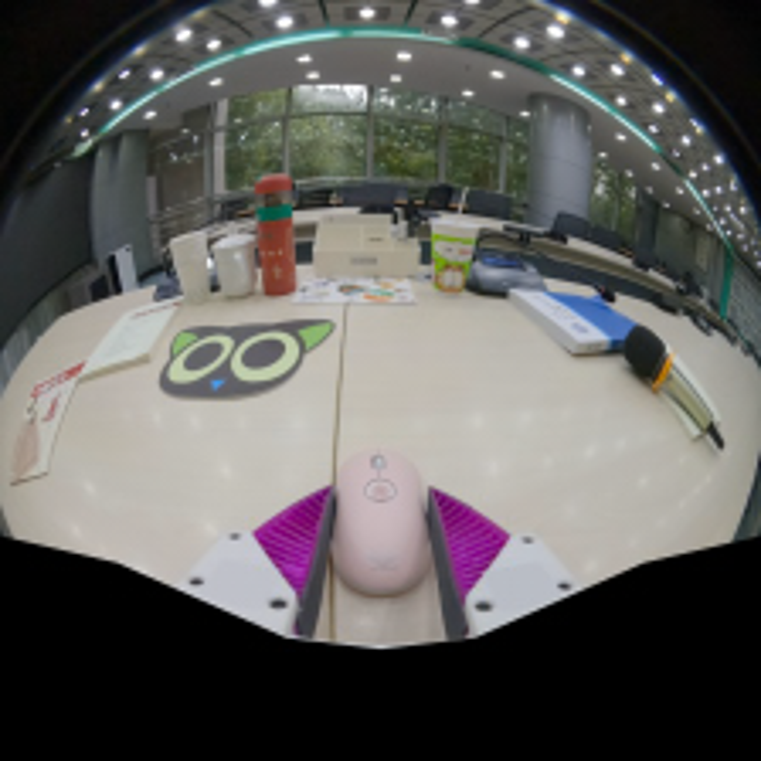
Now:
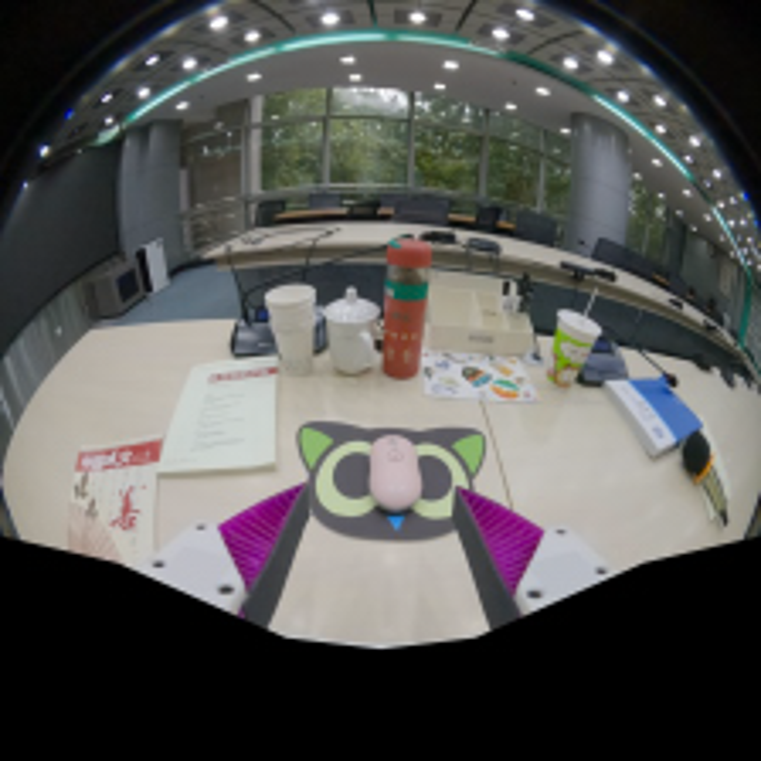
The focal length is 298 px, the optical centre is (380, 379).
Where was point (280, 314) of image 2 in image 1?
[178, 251]
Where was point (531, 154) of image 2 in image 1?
[496, 142]
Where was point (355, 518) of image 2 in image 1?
[187, 384]
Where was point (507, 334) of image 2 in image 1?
[391, 254]
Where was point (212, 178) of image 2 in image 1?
[178, 182]
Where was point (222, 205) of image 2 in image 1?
[187, 208]
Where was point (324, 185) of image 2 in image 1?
hidden
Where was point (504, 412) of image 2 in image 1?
[369, 310]
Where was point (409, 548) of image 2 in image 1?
[218, 404]
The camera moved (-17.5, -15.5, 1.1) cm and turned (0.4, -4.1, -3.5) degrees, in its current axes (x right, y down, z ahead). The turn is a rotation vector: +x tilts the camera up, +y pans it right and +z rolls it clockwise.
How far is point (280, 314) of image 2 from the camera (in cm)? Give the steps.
Match in image 1: (178, 251)
Lens distortion: too large to triangulate
Estimated depth ≈ 42.3 cm
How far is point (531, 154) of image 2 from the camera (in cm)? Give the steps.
Match in image 1: (496, 142)
Lens distortion: too large to triangulate
Estimated depth ≈ 366.2 cm
